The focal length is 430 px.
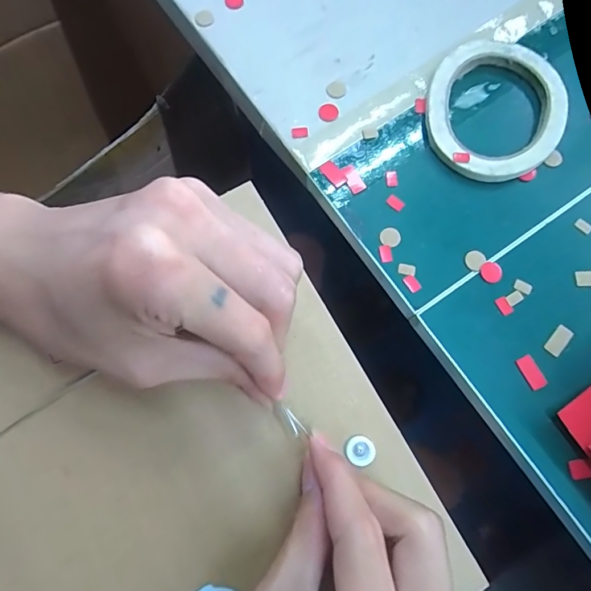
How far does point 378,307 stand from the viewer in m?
0.97

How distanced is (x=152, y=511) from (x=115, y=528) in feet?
0.05

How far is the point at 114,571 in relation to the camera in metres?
0.18

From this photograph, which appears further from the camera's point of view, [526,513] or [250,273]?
[526,513]

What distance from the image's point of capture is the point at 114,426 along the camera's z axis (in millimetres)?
188

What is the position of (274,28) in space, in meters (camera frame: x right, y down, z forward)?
(-0.015, -0.197, 0.315)

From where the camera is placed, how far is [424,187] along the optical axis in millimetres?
291

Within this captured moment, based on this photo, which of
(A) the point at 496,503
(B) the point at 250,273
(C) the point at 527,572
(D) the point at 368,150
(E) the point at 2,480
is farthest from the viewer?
(A) the point at 496,503

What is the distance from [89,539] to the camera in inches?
7.12

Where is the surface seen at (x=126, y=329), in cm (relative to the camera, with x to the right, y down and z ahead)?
(-5.4, 1.1, 13.7)

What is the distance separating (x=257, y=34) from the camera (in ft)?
1.03

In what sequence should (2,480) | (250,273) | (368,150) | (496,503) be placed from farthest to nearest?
1. (496,503)
2. (368,150)
3. (2,480)
4. (250,273)

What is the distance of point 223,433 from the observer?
7.59 inches

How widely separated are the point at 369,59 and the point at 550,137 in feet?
0.46

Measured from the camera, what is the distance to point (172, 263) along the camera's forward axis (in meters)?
0.12

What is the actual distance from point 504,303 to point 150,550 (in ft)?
0.78

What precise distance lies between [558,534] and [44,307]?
3.232ft

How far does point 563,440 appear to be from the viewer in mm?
253

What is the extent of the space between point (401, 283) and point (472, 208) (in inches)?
2.91

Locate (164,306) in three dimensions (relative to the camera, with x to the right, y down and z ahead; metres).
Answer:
(-0.038, 0.003, 0.125)

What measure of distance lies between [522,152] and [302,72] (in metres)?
0.16

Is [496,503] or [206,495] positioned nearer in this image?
[206,495]

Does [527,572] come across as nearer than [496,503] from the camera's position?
Yes
